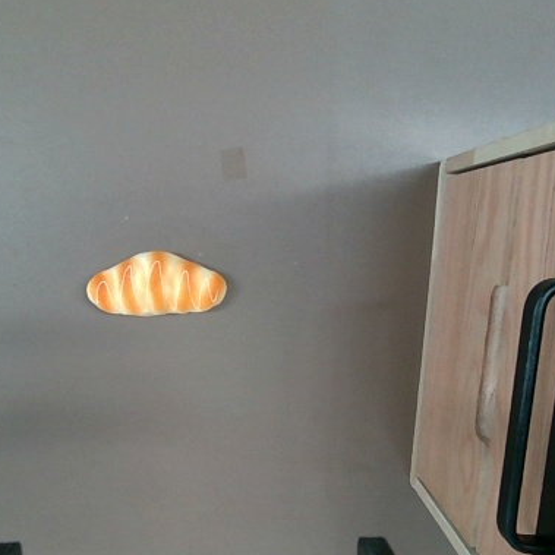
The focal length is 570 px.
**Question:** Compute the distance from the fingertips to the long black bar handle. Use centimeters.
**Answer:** approx. 27.6 cm

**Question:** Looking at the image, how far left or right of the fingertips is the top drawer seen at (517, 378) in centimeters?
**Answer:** right 18.5 cm

